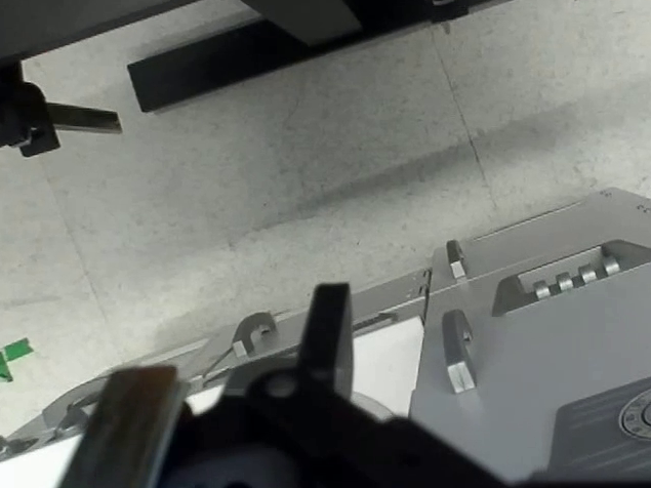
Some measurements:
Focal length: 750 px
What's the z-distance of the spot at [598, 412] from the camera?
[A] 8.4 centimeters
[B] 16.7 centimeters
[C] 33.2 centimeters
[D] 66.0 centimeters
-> [C]
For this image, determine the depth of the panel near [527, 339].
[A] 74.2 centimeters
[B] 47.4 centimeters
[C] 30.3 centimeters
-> [B]
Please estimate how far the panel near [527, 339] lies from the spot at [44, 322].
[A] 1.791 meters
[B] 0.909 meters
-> [B]
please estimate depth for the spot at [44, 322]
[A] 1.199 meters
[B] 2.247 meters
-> [A]
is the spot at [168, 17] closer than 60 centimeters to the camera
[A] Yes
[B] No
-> [B]
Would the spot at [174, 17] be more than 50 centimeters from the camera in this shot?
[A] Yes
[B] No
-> [A]
